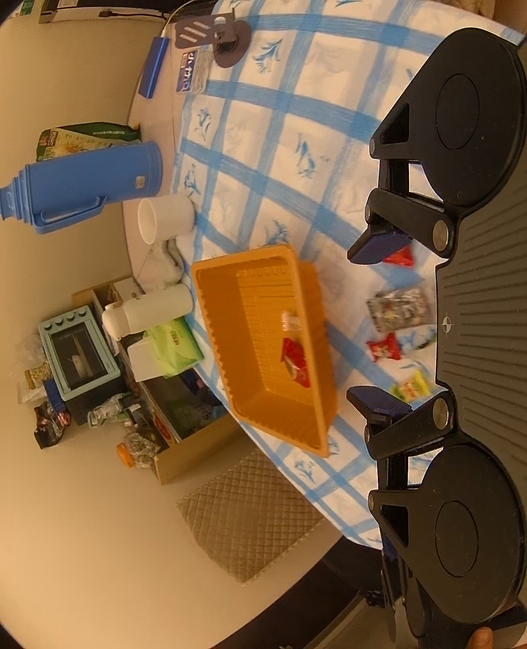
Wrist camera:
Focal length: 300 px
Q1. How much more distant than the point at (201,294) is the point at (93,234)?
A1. About 661 mm

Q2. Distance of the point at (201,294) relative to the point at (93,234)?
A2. About 1027 mm

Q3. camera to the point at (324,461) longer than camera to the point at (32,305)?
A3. No

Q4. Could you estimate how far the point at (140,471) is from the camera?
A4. About 1157 mm

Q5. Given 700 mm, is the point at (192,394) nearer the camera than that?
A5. No

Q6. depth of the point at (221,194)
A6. About 438 mm

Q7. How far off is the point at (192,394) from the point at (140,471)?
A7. About 481 mm

